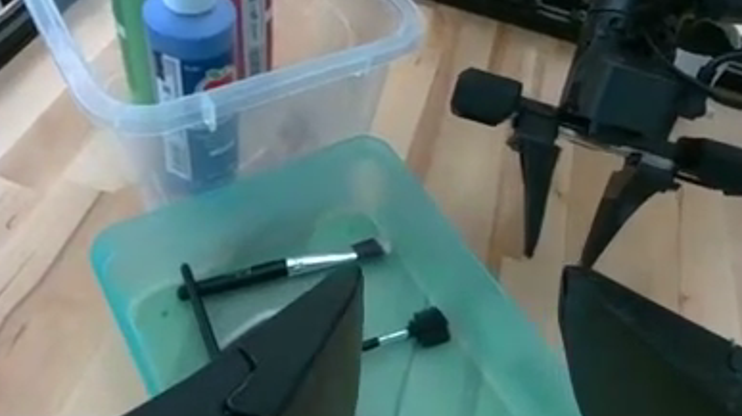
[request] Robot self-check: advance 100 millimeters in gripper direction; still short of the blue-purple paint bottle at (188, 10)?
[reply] Yep.
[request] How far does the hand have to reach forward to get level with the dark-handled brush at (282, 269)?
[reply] 262 millimeters.
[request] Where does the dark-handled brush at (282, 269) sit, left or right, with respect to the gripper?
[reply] Left.
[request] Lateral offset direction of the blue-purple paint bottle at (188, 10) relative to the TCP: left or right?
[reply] Left.
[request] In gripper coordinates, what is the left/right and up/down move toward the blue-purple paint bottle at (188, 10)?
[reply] 130 millimeters to the left, 29 millimeters up.
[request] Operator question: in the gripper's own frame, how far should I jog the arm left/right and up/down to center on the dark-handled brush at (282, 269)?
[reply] 93 millimeters to the left, 135 millimeters down.
